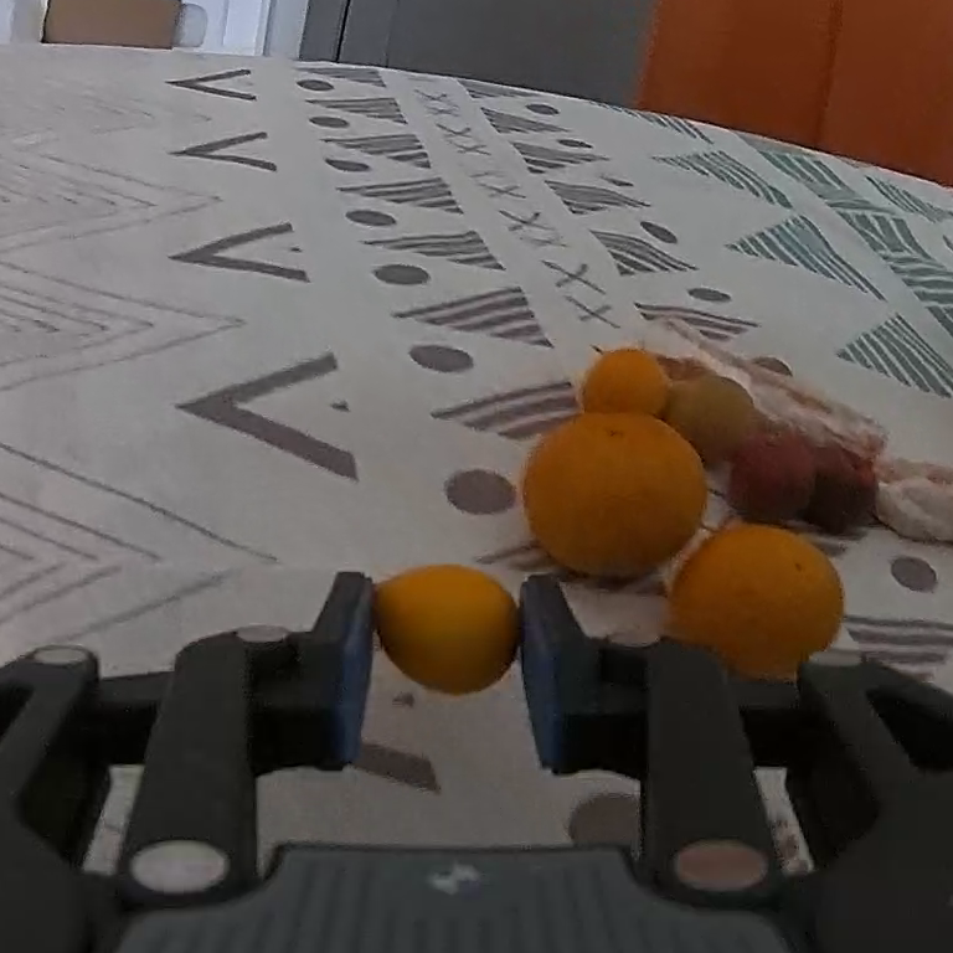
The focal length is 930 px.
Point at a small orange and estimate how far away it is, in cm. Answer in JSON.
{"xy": [617, 493], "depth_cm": 20.2}
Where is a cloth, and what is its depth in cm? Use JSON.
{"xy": [120, 348], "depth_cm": 24.3}
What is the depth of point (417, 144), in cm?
40.5
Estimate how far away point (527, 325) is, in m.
0.294
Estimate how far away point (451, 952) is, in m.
0.051
